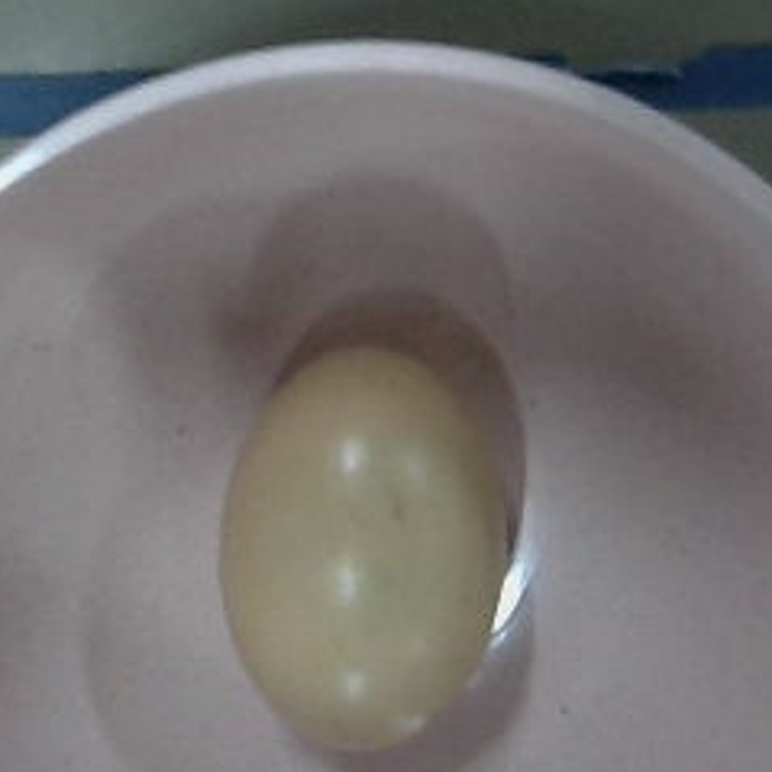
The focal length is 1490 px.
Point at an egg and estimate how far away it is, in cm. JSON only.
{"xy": [369, 505], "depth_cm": 20.5}
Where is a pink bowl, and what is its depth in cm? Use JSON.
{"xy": [747, 537], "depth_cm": 20.9}
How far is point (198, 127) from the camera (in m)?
0.186
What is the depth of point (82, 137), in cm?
17.9
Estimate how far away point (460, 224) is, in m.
0.207
